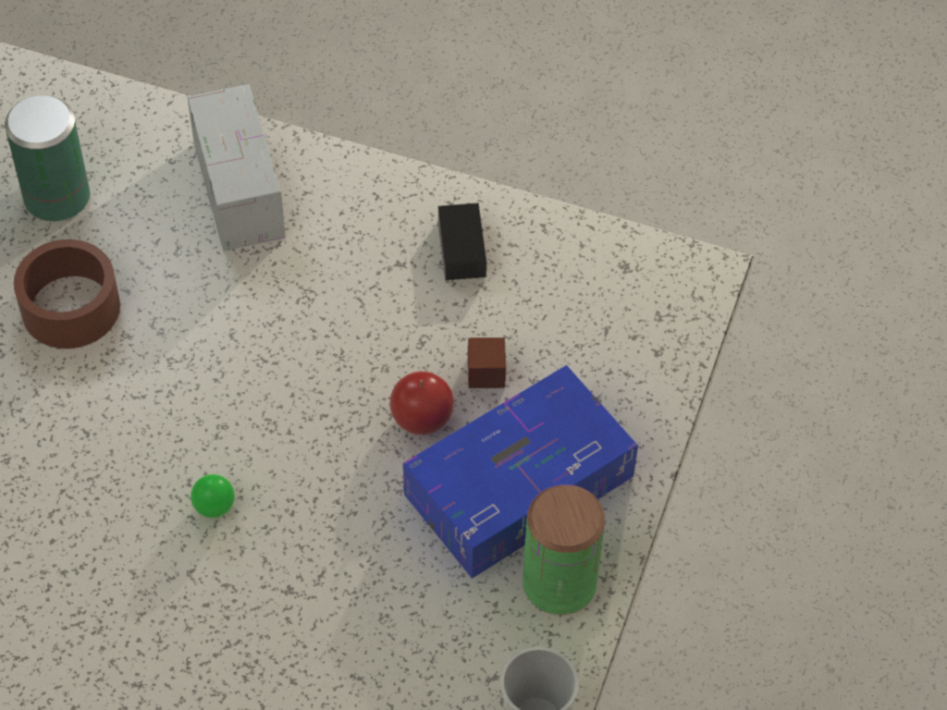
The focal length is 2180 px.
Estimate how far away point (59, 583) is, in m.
1.94
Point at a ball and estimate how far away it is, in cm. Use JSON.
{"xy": [212, 495], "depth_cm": 194.7}
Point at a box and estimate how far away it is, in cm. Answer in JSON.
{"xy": [237, 167], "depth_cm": 210.8}
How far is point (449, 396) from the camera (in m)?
2.00
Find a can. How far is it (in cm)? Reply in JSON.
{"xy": [562, 549], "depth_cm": 182.8}
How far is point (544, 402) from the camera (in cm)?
198.4
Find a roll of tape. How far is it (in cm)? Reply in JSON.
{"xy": [59, 266], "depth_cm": 210.8}
